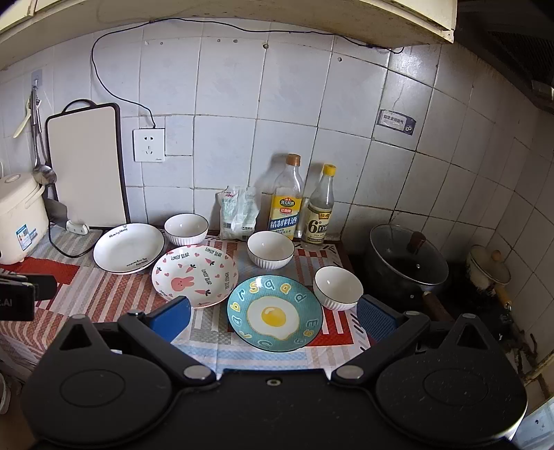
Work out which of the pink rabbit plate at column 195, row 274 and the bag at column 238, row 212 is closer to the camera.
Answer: It's the pink rabbit plate.
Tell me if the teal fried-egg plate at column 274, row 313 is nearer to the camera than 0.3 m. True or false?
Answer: false
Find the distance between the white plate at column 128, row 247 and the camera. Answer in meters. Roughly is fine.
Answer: Roughly 0.63 m.
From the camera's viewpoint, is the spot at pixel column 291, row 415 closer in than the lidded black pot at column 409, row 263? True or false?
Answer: true
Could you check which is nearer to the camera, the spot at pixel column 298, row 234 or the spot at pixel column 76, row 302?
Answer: The spot at pixel column 76, row 302, by the look of it.
